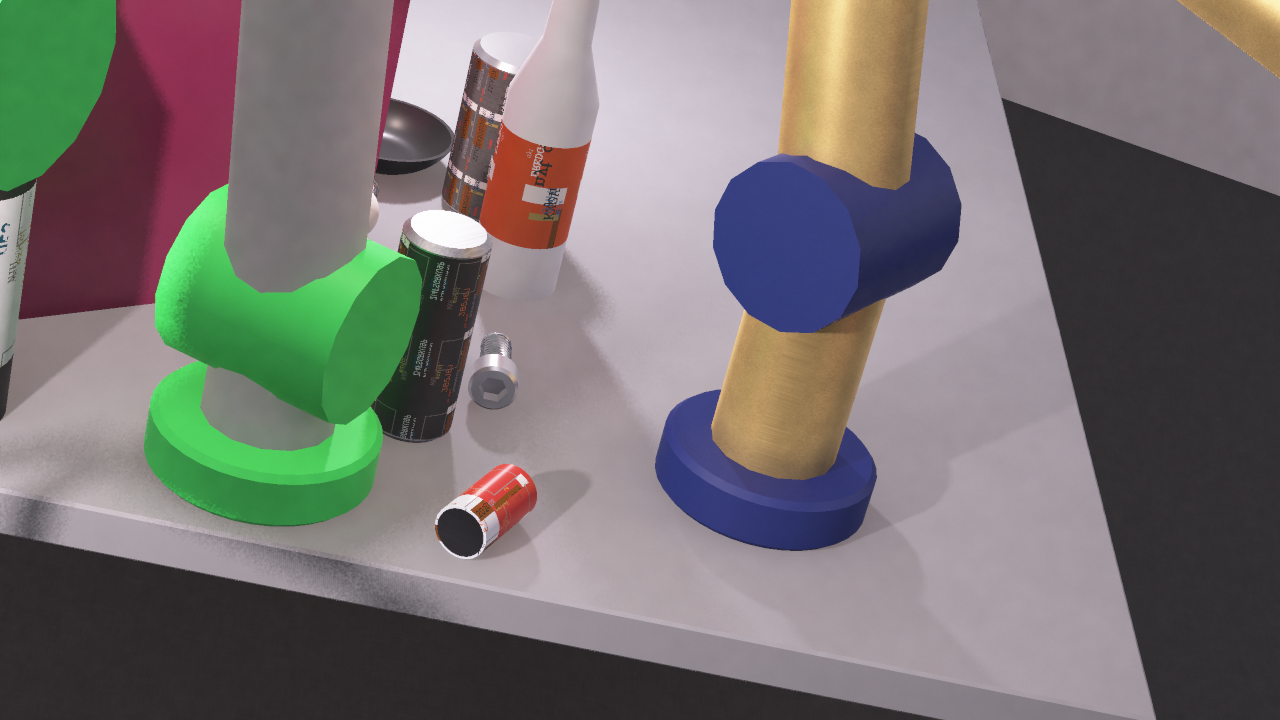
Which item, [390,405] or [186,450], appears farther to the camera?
[390,405]

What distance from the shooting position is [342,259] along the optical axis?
144.7 cm

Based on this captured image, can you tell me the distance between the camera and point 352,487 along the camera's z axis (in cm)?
151.3

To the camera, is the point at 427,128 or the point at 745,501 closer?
the point at 745,501

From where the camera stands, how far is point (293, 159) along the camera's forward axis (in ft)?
4.575

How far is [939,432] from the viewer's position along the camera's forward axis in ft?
5.798

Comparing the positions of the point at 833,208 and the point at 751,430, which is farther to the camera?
the point at 751,430

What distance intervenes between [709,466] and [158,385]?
1.065 ft

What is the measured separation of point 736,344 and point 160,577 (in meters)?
1.499

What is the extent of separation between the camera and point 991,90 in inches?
90.85

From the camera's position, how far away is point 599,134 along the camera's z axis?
204.7cm

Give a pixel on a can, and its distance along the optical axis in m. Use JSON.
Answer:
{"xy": [437, 326], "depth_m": 1.564}

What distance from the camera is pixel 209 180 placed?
5.424 ft

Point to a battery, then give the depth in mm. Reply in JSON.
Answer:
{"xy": [486, 511], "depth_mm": 1506}

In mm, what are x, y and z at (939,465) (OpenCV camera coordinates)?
(192, 68, 1730)

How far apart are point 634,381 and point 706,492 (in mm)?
164

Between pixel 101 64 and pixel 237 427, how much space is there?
41.3 centimetres

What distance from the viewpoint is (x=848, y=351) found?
1566 millimetres

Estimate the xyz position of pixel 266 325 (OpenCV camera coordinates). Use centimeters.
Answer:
(-20.1, -1.9, 144.9)
